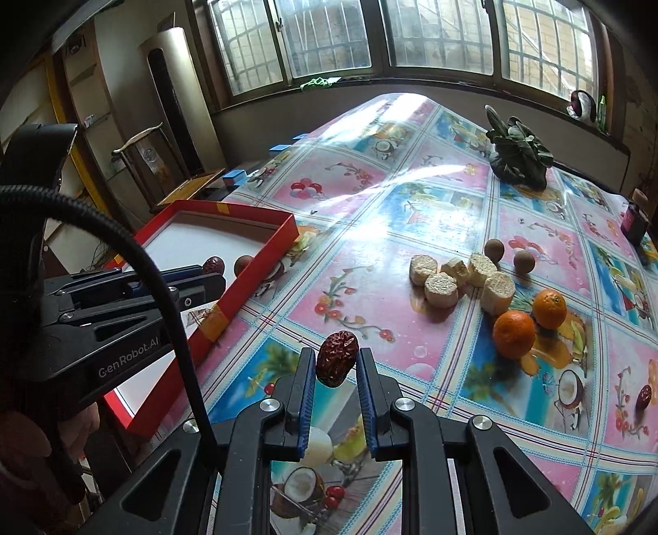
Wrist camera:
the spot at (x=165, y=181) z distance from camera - 132.1cm
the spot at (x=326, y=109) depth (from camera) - 118.1cm
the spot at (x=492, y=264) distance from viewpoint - 19.6cm
